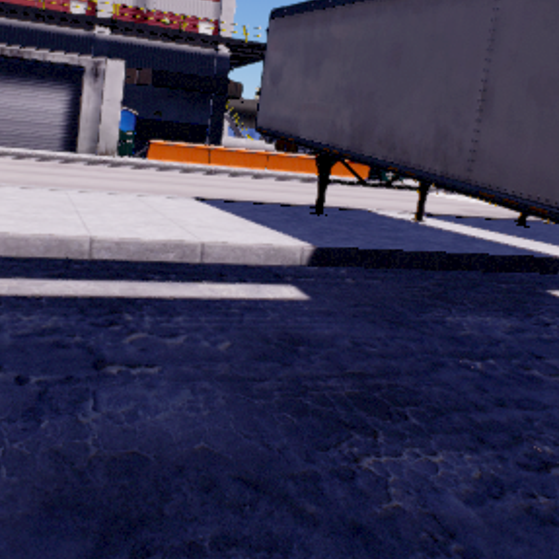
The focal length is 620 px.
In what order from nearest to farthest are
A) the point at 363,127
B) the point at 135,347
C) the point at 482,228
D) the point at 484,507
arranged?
the point at 484,507, the point at 135,347, the point at 363,127, the point at 482,228

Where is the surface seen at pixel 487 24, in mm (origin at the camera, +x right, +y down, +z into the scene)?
(2486, -3049, 7127)

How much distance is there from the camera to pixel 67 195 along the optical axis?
1038cm

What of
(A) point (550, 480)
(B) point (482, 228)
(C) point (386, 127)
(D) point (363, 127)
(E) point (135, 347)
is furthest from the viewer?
(B) point (482, 228)

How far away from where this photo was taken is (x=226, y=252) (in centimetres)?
730

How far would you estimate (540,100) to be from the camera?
6.50m

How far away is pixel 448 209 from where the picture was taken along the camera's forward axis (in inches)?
828

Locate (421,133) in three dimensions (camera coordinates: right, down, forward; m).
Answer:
(1.93, -2.02, 8.39)

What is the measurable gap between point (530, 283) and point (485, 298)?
5.39 feet

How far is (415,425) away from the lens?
4.78 metres

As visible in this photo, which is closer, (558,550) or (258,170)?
(558,550)

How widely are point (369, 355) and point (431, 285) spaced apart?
3138 millimetres

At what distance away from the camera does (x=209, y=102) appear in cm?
3974

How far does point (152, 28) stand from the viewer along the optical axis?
3424cm

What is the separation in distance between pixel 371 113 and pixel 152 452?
703 centimetres

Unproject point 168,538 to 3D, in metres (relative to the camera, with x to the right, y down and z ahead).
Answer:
(-0.54, 1.19, 3.27)

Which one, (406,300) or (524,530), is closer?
(524,530)

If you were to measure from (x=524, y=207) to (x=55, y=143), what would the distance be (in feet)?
89.9

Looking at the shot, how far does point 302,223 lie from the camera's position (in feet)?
33.1

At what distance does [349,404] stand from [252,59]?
42527mm

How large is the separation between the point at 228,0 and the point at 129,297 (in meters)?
36.9

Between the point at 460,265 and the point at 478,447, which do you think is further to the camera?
the point at 460,265

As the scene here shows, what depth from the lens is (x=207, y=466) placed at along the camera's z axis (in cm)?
388
